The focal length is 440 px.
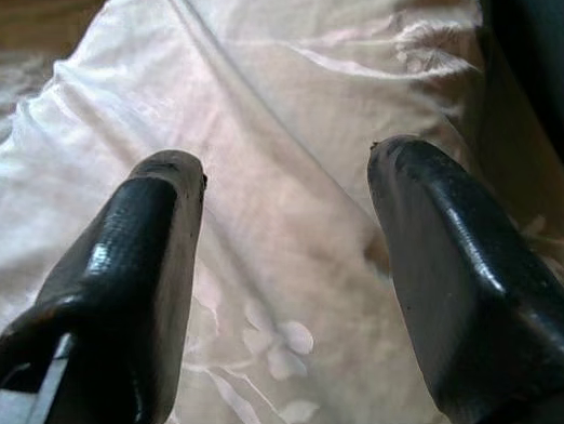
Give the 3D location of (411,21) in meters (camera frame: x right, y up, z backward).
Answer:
(0.093, 0.137, -0.311)

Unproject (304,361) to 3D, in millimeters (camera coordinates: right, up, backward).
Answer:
(10, -67, -195)

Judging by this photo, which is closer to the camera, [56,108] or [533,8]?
[56,108]

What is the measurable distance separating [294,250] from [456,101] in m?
0.153

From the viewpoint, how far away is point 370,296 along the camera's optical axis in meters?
0.205

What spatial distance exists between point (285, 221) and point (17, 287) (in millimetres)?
158

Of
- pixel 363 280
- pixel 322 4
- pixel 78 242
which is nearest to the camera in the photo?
pixel 78 242

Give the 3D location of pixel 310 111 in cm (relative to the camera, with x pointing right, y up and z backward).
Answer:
(1.8, 6.4, -27.7)

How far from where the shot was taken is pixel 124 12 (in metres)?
0.390

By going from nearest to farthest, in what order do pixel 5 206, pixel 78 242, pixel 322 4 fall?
pixel 78 242, pixel 5 206, pixel 322 4

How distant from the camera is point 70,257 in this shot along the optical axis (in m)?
0.063

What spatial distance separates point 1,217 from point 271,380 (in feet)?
0.675

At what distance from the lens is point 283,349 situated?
0.656 ft

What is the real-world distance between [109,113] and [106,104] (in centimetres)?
1.1

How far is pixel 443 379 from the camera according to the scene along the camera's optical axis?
0.070 m

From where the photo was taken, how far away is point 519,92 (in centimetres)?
42.4

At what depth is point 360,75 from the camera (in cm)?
28.6

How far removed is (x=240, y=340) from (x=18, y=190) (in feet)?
0.621

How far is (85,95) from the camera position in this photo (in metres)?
0.329

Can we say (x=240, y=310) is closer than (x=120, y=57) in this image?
Yes

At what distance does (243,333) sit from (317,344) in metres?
0.036

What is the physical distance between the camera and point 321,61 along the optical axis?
30.3 cm

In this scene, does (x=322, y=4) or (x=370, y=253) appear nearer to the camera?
(x=370, y=253)
